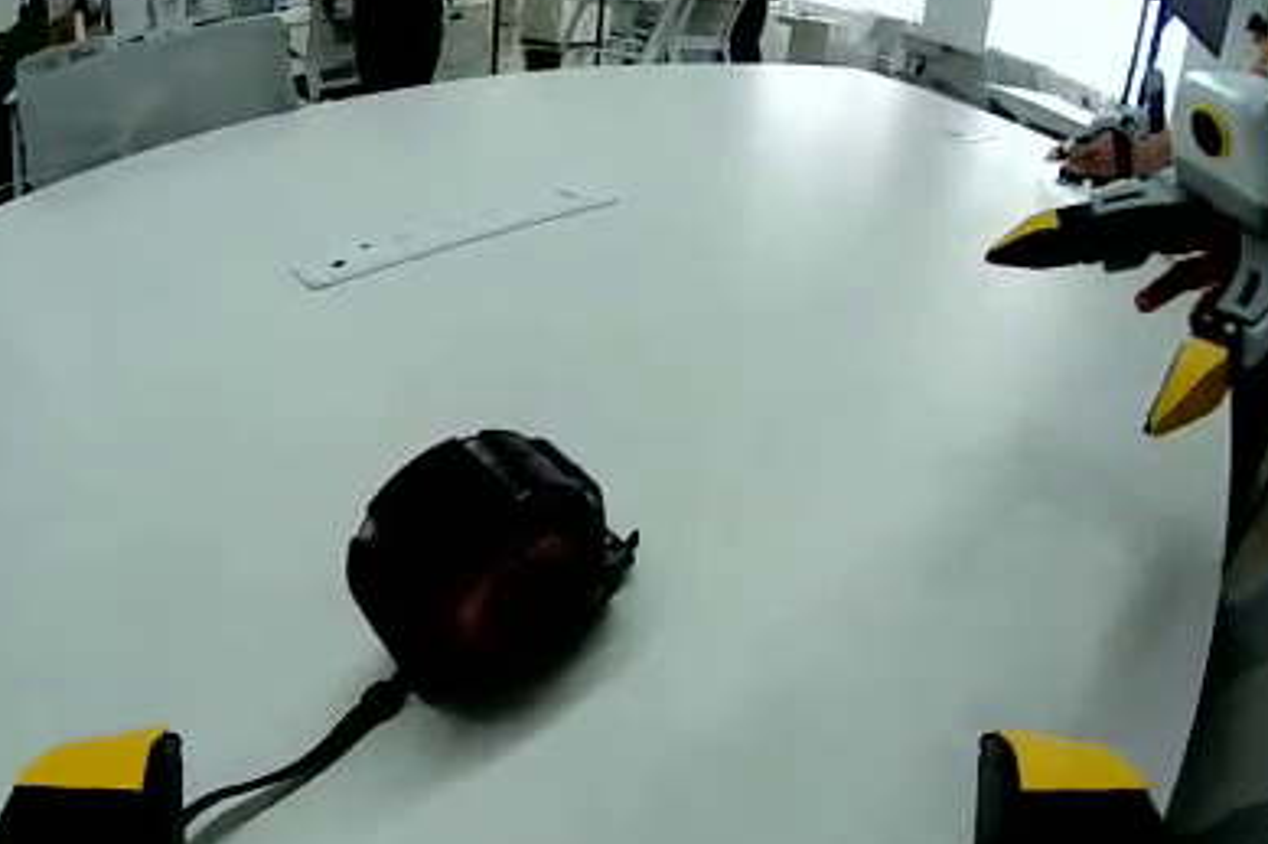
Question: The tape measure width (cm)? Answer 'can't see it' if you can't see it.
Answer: roughly 9.0 cm

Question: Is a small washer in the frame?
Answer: no

